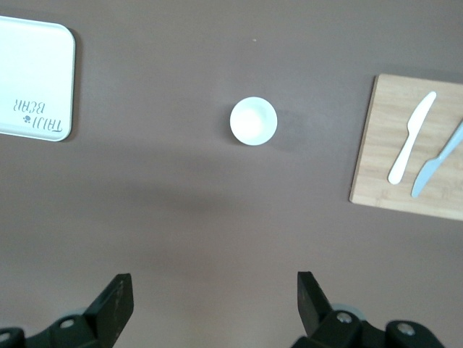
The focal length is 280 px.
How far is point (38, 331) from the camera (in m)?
0.640
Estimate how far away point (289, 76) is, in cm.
51.4
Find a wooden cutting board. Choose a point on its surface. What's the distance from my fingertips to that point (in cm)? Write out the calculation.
Where the fingertips would meet: pixel (214, 277), depth ≈ 16.4 cm
Wooden cutting board: pixel (396, 96), depth ≈ 49.3 cm
Forward = object depth − fingertip depth = 49.3 − 16.4 = 32.9 cm
Right of the fingertips ≈ 30.0 cm
Down from the fingertips ≈ -20.0 cm
Distance = √(forward² + right² + down²) = √(32.9² + 30.0² + (-20.0)²) = 48.8 cm
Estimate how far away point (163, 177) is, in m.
0.561
